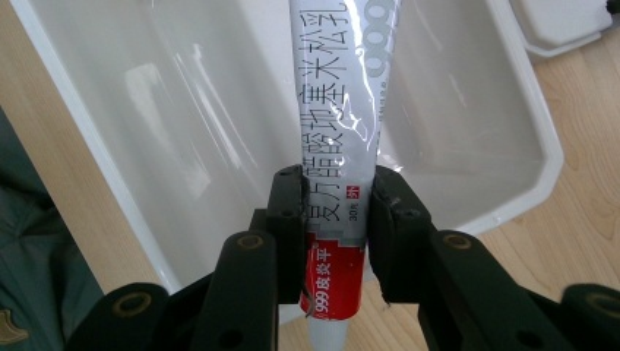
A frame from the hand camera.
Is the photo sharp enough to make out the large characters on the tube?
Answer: Yes, they're readable
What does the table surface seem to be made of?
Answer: Light wood or wood-look laminate
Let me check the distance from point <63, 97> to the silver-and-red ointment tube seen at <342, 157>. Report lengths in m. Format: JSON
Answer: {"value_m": 0.122}
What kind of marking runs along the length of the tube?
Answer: Large dark Chinese characters
